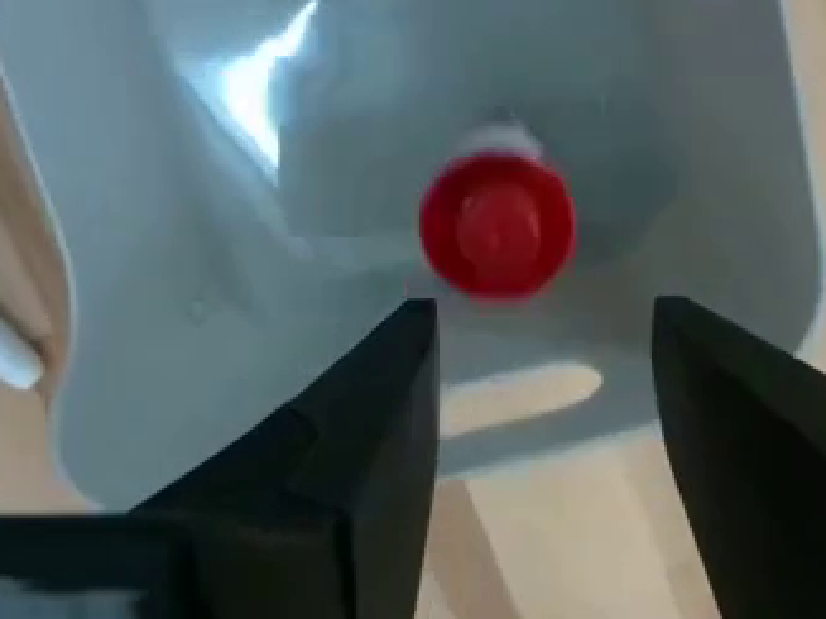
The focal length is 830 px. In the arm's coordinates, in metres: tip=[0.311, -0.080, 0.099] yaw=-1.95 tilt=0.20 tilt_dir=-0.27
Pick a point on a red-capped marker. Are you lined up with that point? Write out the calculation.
Red-capped marker: pixel (496, 226)
Spot straight below the gripper: (536, 210)
Gap right in the image ≈ -0.009 m
Gap up in the image ≈ 0.019 m
Image right, in the arm's axes = (cos(yaw), sin(yaw)) = (cos(-1.95), sin(-1.95)) = (-0.370, -0.929)
Image up, in the arm's axes = (-sin(yaw), cos(yaw)) = (0.929, -0.370)
Move = gap right * image right + gap up * image up = -0.009 * (-0.370, -0.929) + 0.019 * (0.929, -0.370) = (0.021, 0.001) m
Goal = tip + move = (0.311, -0.080) + (0.021, 0.001) = (0.332, -0.079) m
Length of the move = sqrt(0.021^2 + 0.001^2) = 0.021 m
Lined up (within 0.02 m)? 0.021 >= 0.02, so no
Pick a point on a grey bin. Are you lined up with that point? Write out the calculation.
Grey bin: pixel (693, 56)
Spot straight below the gripper: (536, 210)
Gap right in the image ≈ 0.033 m
Gap up in the image ≈ 0.039 m
Image right, in the arm's axes = (cos(yaw), sin(yaw)) = (cos(-1.95), sin(-1.95)) = (-0.370, -0.929)
Image up, in the arm's axes = (-sin(yaw), cos(yaw)) = (0.929, -0.370)
Move = gap right * image right + gap up * image up = 0.033 * (-0.370, -0.929) + 0.039 * (0.929, -0.370) = (0.024, -0.045) m
Goal = tip + move = (0.311, -0.080) + (0.024, -0.045) = (0.335, -0.125) m
Length of the move = sqrt(0.024^2 + (-0.045)^2) = 0.051 m
Lined up (within 0.02 m)? 0.051 >= 0.02, so no
